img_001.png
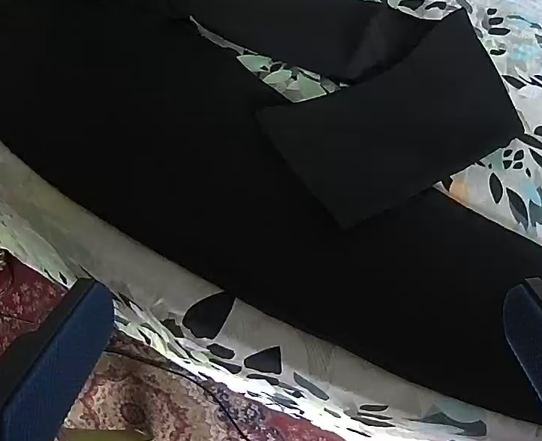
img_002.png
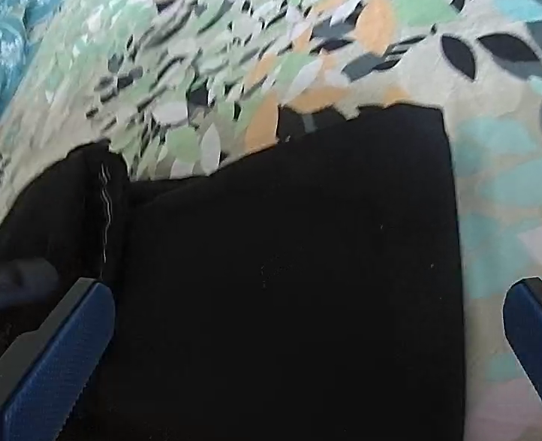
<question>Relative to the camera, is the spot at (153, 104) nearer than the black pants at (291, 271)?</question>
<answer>no</answer>
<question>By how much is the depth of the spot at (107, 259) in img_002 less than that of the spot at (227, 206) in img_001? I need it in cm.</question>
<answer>8.3 cm</answer>
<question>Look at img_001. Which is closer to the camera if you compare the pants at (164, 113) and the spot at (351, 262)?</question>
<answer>the spot at (351, 262)</answer>
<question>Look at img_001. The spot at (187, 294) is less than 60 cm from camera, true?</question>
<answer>yes</answer>
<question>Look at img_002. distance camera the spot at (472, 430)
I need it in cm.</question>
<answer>~14.9 cm</answer>
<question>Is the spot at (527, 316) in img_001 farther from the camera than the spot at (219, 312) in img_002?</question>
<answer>no</answer>
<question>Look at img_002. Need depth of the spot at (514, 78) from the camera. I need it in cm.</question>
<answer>~19.7 cm</answer>
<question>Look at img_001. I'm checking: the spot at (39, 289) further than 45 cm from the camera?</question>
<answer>yes</answer>
